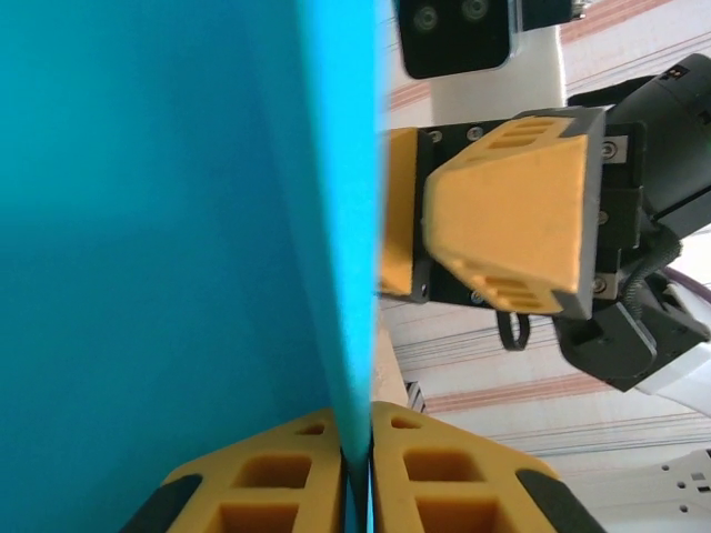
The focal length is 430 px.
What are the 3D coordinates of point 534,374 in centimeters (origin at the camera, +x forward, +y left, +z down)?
(70.1, -29.9, 18.1)

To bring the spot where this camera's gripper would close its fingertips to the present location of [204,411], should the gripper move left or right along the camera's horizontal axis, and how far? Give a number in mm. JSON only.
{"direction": "left", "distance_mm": 41}

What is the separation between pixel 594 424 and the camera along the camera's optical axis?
0.69m

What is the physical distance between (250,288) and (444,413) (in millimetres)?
727

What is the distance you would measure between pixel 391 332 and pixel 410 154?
0.63 m

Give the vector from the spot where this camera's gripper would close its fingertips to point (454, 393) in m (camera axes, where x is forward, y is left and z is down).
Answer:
(0.657, -0.180, 0.192)

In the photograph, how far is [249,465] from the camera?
0.228 feet

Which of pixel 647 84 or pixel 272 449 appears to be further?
pixel 647 84

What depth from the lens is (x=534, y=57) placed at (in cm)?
16.7

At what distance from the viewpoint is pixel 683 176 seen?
0.607 feet

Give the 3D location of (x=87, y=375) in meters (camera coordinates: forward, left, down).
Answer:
(0.118, 0.073, 0.031)

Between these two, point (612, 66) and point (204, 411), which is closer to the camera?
point (204, 411)

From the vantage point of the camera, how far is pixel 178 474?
0.06 meters

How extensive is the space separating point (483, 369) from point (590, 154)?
685 millimetres

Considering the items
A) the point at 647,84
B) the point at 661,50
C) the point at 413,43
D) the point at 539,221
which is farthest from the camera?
the point at 661,50

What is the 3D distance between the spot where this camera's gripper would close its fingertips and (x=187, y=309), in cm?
5.4

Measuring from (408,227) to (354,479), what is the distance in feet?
0.32

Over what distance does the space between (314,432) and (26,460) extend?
99 millimetres

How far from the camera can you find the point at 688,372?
247mm

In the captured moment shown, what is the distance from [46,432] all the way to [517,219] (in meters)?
0.14

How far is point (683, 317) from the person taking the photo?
0.782 ft

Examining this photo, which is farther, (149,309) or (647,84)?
(647,84)

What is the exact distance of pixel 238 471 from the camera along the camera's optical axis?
6.6cm

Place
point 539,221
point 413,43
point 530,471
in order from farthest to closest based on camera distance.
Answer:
point 413,43 → point 539,221 → point 530,471

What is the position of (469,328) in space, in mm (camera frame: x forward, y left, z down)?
(716, -196, 107)

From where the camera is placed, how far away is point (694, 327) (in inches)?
9.20

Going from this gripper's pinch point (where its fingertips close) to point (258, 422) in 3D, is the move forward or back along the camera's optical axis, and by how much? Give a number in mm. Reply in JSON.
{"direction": "forward", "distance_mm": 24}
